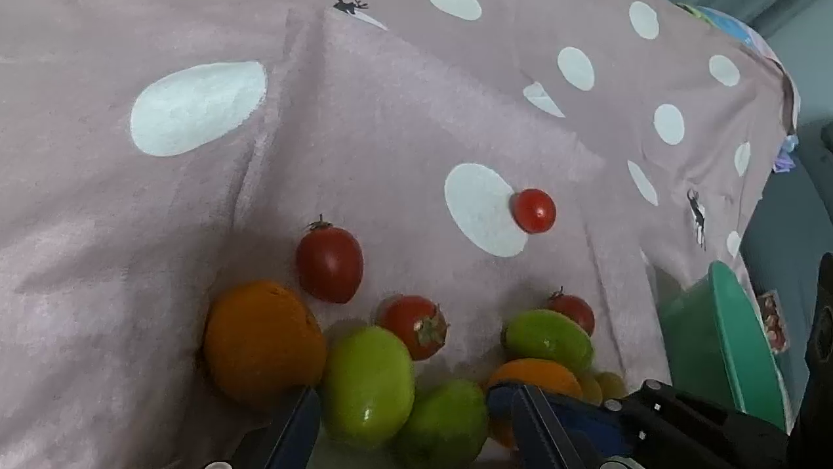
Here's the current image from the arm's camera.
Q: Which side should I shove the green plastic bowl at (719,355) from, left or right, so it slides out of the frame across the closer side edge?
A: left
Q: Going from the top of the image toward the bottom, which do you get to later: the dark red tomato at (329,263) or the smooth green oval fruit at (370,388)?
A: the smooth green oval fruit
